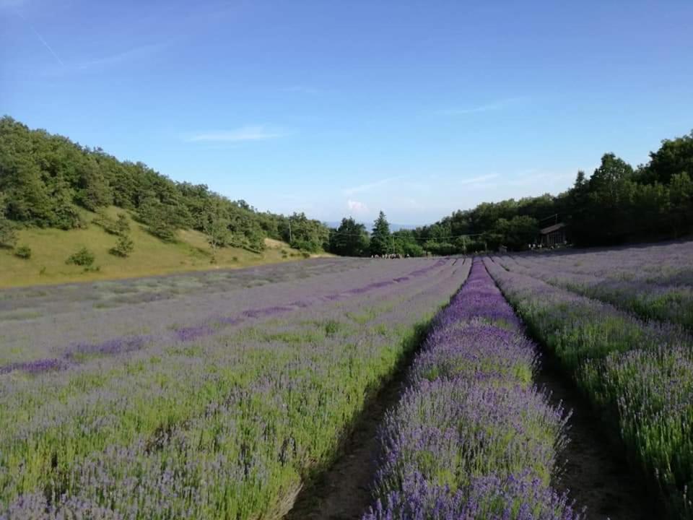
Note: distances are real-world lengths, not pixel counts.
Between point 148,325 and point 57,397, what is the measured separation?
565 cm

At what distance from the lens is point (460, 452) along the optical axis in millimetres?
2926

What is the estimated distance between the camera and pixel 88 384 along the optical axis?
185 inches

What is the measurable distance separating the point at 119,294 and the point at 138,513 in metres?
21.4

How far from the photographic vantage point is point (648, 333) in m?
5.21

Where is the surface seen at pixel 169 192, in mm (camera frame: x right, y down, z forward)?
(-28941, -11022, 69688)

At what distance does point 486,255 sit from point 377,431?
226 ft

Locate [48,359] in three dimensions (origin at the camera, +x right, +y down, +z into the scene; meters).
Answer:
(-4.52, 1.51, 6.48)

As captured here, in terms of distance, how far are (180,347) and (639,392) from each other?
5877 millimetres

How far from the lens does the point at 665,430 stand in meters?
2.93

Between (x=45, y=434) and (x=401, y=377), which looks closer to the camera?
(x=45, y=434)

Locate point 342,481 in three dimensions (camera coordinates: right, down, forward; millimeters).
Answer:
(-33, 1828, 3525)

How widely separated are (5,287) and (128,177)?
39699 millimetres

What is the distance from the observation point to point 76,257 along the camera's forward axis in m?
39.9

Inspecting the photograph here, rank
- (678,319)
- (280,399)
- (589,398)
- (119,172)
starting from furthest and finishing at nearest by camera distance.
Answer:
1. (119,172)
2. (678,319)
3. (589,398)
4. (280,399)

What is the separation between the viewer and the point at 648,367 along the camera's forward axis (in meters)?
3.84

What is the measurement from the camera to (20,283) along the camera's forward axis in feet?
106

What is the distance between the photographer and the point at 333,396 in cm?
405

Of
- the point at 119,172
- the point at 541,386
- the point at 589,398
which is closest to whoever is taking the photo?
the point at 589,398

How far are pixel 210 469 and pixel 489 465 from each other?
168 centimetres

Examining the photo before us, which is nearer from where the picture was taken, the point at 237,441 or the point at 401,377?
the point at 237,441

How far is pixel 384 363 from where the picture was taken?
5773 millimetres

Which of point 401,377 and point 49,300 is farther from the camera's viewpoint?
point 49,300
